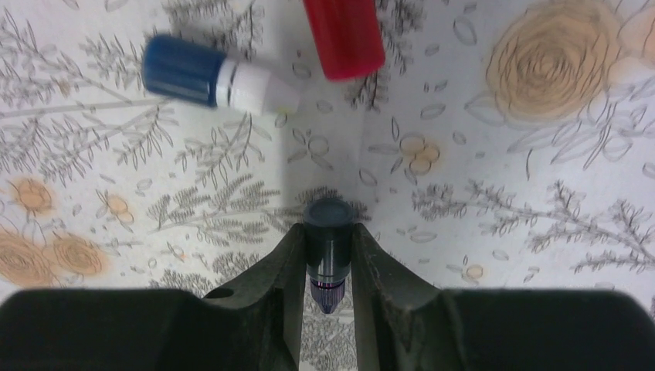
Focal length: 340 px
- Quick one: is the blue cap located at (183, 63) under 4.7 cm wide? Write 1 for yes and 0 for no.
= 1
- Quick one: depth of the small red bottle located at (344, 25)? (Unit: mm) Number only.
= 97
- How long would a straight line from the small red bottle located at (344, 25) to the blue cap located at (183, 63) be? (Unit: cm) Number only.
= 5.3
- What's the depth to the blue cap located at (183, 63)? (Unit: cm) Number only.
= 10.7
